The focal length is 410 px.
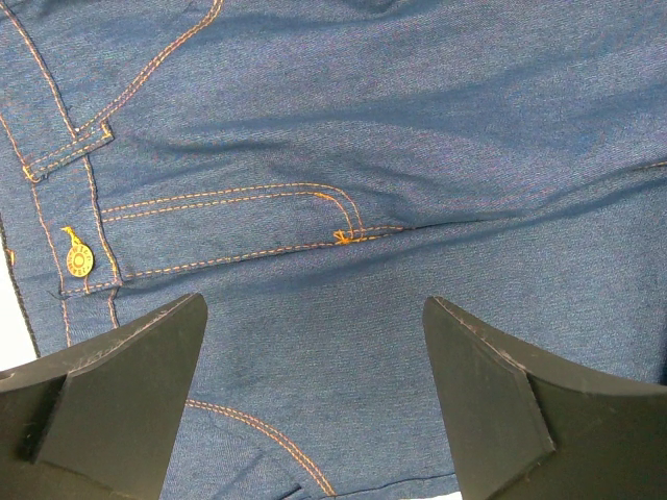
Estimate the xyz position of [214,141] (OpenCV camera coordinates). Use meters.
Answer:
(-0.071, -0.071, 0.250)

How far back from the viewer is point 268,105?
0.25 metres

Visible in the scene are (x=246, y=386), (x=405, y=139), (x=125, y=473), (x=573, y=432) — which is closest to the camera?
(x=573, y=432)

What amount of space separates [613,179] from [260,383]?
26.0 centimetres

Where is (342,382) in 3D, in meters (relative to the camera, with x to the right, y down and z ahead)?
(0.008, 0.084, 0.270)

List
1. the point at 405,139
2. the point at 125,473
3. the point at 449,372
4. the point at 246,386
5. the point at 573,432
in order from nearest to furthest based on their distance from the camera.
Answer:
the point at 573,432, the point at 125,473, the point at 449,372, the point at 405,139, the point at 246,386

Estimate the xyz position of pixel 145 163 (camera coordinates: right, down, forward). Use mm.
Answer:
(-116, -59, 254)

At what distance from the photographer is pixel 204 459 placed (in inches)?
10.88

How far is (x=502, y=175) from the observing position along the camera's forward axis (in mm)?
238

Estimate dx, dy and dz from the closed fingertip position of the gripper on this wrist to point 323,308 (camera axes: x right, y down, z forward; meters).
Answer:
(0.002, 0.017, 0.115)

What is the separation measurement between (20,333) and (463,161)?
0.30 metres

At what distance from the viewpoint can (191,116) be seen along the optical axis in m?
0.25

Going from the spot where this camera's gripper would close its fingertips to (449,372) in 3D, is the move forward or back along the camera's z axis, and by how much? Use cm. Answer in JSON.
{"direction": "back", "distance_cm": 2.9}

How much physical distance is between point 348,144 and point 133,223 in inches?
5.62

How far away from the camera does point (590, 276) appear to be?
257 millimetres

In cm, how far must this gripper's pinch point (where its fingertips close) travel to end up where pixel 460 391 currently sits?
6.0

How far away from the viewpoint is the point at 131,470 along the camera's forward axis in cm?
9.6

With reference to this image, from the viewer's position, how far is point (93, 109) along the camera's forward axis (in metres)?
0.25

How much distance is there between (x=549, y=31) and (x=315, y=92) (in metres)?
0.15

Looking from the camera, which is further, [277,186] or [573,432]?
[277,186]

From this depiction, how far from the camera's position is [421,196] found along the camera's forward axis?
0.819 feet

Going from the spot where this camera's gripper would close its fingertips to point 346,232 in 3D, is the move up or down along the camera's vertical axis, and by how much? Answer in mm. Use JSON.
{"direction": "up", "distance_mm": 32}

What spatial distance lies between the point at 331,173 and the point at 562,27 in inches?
6.43

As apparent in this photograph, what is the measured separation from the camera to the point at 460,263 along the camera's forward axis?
25.9cm

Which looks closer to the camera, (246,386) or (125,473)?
(125,473)

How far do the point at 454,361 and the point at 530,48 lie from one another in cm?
22.0

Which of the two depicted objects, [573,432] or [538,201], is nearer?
[573,432]
